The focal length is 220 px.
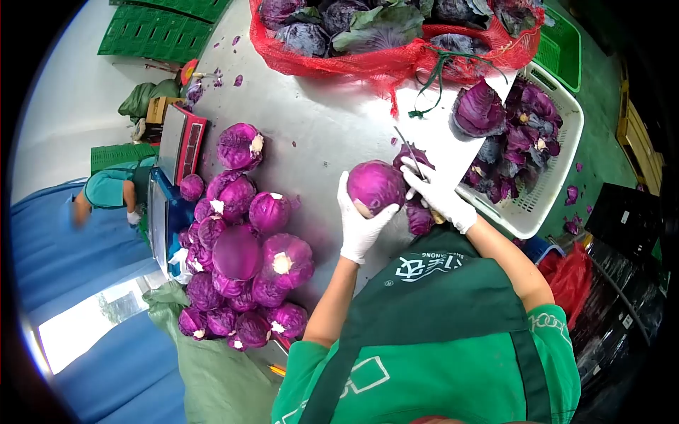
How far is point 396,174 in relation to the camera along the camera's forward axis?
1.247ft

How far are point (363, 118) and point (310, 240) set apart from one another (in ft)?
1.095

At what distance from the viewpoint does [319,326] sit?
352 mm

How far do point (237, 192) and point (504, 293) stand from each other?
0.569 m

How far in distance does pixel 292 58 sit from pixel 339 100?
0.518 feet

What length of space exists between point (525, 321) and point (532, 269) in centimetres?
11.8

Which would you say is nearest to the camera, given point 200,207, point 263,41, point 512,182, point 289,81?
point 263,41

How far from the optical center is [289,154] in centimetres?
52.9

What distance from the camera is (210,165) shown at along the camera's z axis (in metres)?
0.653

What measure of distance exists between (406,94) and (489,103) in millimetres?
182

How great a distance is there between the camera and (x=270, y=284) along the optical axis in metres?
0.525

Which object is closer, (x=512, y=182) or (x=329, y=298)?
(x=329, y=298)

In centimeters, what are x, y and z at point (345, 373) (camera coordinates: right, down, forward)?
(0.0, 16.3, 17.9)

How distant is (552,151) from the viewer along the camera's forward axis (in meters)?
0.506

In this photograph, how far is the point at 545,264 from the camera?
67.0cm

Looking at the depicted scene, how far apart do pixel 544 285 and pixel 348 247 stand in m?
0.347

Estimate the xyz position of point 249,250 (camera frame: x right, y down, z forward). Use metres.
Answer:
(-0.195, 0.074, 0.411)

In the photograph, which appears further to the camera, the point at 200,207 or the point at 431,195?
the point at 200,207

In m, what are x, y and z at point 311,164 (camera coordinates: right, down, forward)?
(-0.082, -0.119, 0.515)

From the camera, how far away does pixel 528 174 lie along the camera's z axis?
23.38 inches

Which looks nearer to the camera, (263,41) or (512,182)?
(263,41)

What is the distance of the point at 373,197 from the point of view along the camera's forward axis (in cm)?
36.1

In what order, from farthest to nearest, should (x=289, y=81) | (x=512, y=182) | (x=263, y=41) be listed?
(x=512, y=182), (x=289, y=81), (x=263, y=41)
